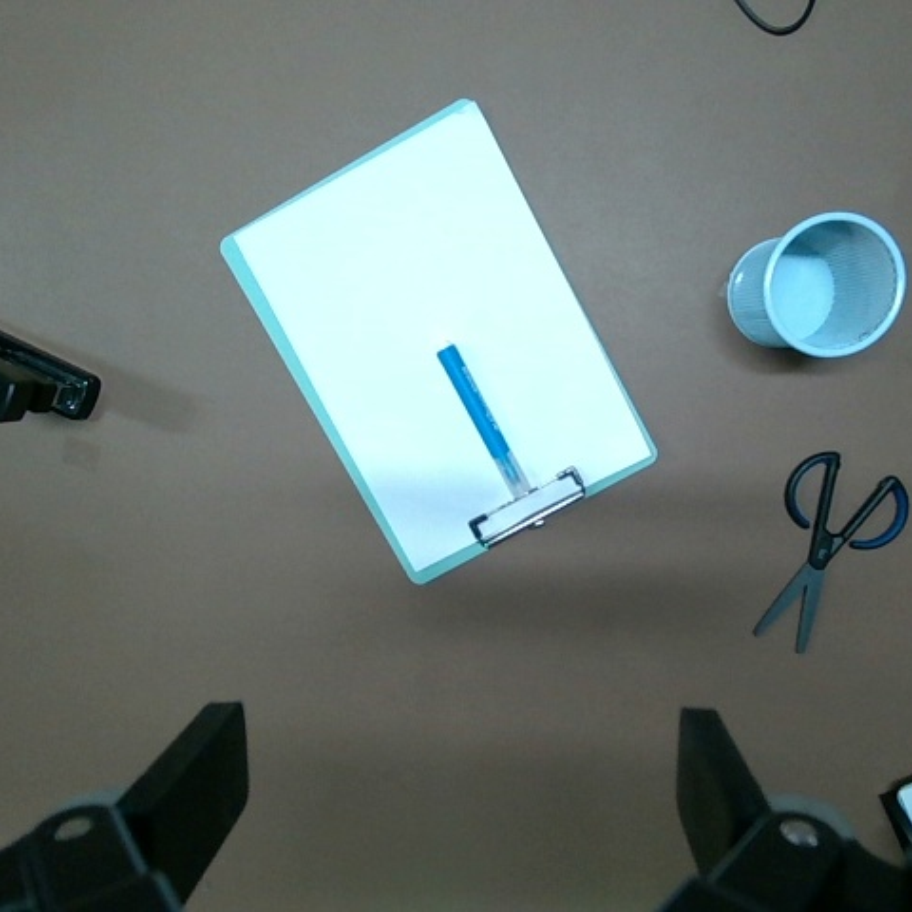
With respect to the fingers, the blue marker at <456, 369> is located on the left.
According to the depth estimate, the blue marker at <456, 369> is 0.559 m from the camera.
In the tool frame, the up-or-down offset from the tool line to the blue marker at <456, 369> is 0.081 m up.
